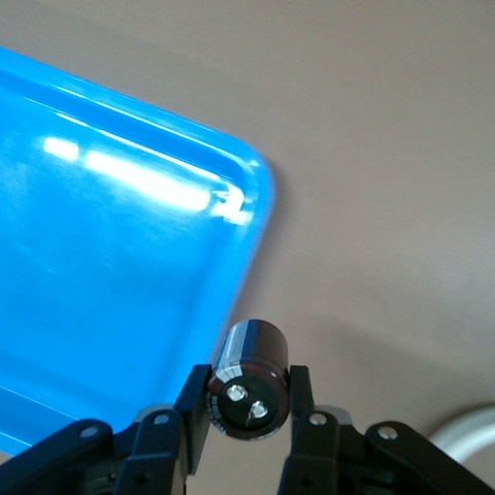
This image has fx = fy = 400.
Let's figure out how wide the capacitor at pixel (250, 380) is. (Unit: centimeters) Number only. 2.7
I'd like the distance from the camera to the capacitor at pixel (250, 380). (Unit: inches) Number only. 5.3
